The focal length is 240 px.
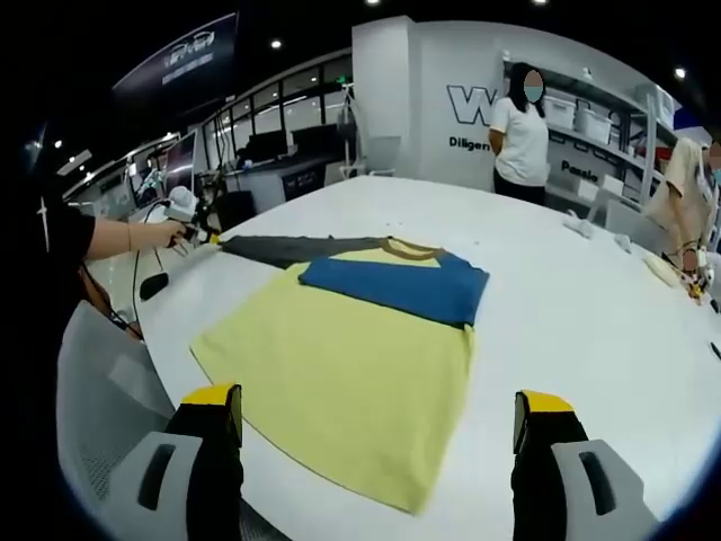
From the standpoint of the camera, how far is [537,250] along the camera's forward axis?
0.48m

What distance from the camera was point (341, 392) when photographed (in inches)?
9.26

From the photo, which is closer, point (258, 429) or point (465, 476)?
point (465, 476)

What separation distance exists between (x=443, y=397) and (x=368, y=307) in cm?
17.0

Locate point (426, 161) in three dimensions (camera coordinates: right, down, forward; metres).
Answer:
(0.606, -1.392, 2.449)

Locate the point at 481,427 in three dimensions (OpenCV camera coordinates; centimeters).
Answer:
(10.9, 14.6, 19.0)

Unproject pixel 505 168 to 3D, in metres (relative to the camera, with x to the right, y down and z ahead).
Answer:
(0.817, -0.709, 1.195)

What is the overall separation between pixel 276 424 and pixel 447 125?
2.82 meters

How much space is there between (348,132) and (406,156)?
709mm

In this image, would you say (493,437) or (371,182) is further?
(371,182)

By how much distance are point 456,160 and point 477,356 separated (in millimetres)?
2615

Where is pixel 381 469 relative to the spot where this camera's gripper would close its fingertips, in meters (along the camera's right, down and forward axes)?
(-0.005, 0.112, 0.037)

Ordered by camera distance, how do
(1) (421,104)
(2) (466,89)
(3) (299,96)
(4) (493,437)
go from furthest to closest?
(3) (299,96) → (1) (421,104) → (2) (466,89) → (4) (493,437)

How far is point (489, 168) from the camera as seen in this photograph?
2.16 m

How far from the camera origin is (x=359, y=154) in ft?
7.83

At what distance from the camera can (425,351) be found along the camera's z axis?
0.913 feet

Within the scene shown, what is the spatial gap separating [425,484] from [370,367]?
0.14 metres

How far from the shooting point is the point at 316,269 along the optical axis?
1.399ft

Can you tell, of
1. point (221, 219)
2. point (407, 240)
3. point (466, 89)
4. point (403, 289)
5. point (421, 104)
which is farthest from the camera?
point (221, 219)

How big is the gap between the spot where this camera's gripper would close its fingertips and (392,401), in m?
0.12

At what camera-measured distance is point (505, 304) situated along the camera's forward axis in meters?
0.34

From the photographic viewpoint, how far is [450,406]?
0.21m

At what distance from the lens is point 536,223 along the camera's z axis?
0.64 m

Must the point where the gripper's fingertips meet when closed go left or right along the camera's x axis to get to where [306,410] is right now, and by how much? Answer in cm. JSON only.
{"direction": "left", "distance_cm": 8.1}

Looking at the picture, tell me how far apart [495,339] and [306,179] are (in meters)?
2.44

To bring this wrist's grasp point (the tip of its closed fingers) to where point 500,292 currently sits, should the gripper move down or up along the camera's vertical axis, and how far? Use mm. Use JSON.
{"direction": "up", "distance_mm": 38}

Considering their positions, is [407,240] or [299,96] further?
[299,96]
